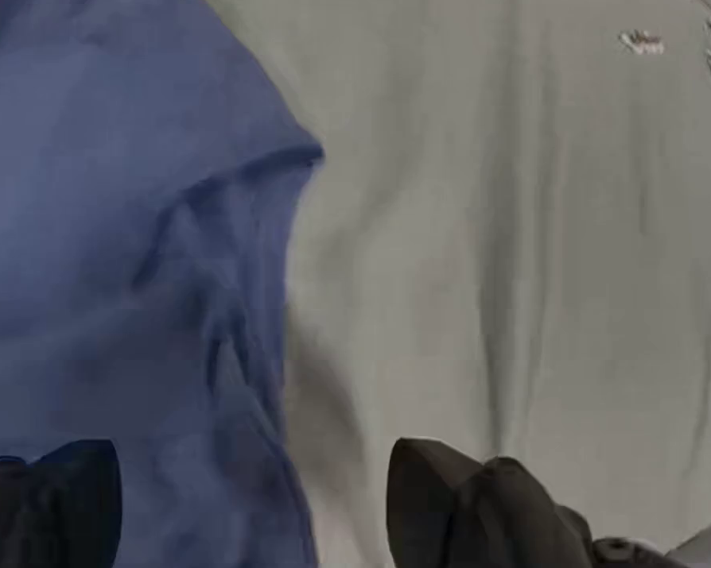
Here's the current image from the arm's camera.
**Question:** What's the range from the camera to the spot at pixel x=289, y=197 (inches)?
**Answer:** Looks like 7.8 in.

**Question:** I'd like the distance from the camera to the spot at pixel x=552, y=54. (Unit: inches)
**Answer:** I'd estimate 10.3 in.

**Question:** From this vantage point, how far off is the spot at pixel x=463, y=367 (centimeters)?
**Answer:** About 17.6 cm.

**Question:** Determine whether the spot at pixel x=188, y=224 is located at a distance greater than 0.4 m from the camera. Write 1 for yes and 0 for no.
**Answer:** 0

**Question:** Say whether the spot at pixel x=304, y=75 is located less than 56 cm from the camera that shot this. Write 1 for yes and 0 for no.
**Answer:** 1

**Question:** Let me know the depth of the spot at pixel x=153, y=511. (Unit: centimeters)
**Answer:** 14.4 cm from the camera.

